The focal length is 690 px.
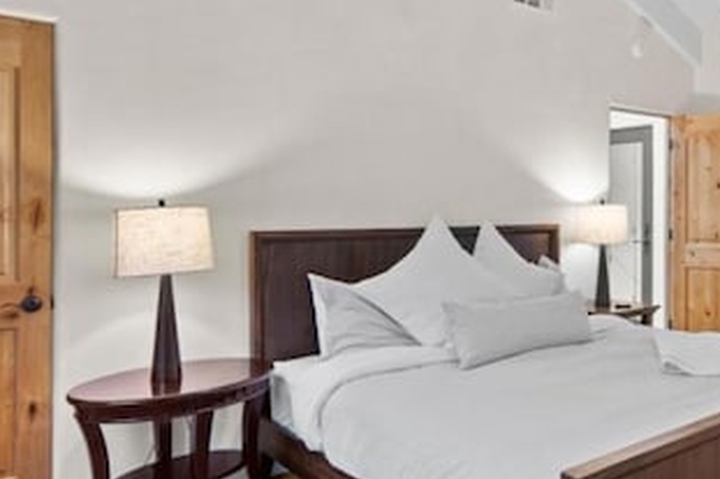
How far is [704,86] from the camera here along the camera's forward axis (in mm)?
5456

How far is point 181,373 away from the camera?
309 centimetres

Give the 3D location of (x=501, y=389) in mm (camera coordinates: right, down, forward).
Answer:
(550, 575, 2631)

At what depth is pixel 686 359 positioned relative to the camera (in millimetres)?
2840

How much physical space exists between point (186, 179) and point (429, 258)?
126cm

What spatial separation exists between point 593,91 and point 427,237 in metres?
2.02

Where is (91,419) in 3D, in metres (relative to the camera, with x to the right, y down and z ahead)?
(-0.97, 0.66, 2.77)

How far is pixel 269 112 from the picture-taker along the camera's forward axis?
3.59 m

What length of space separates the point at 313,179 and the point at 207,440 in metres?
1.44

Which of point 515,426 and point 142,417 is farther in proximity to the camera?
point 142,417

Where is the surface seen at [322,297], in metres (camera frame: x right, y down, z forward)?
(-0.16, 0.28, 3.43)

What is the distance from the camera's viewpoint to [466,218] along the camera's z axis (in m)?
4.29

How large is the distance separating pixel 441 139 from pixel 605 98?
63.1 inches

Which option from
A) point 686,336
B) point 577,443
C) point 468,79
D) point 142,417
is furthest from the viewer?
point 468,79

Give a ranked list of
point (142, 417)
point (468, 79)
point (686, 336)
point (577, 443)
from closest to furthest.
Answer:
point (577, 443) → point (142, 417) → point (686, 336) → point (468, 79)

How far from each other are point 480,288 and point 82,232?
6.11 ft

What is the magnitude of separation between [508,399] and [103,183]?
6.45 ft

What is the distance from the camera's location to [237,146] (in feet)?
11.5

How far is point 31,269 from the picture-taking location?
3.08m

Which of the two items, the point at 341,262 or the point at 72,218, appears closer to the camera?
the point at 72,218

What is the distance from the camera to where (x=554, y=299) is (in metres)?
3.39

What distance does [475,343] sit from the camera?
305cm

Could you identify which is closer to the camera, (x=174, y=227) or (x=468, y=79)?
(x=174, y=227)
